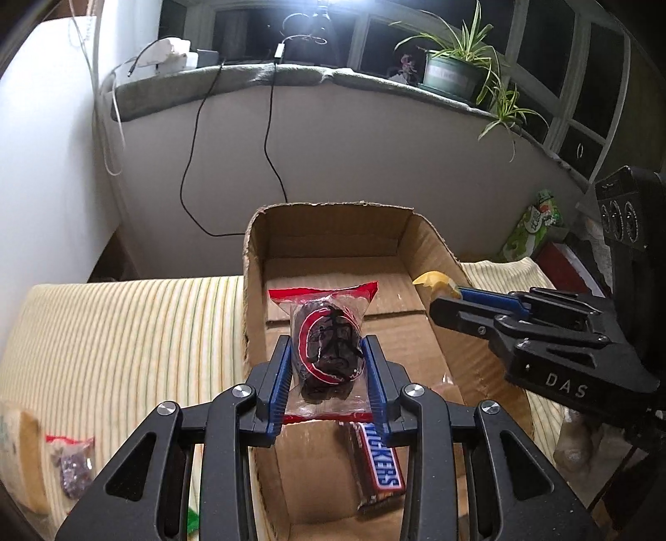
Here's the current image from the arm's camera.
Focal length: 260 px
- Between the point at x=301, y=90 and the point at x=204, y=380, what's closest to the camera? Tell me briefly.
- The point at x=204, y=380, by the look of it.
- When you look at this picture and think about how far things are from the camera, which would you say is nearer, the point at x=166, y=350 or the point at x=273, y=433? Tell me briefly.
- Looks like the point at x=273, y=433.
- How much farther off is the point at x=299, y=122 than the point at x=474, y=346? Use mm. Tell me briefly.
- By about 221 mm.
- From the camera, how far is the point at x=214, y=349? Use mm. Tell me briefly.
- Depth: 186 mm.
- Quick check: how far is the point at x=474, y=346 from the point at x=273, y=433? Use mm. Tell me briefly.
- ~175 mm
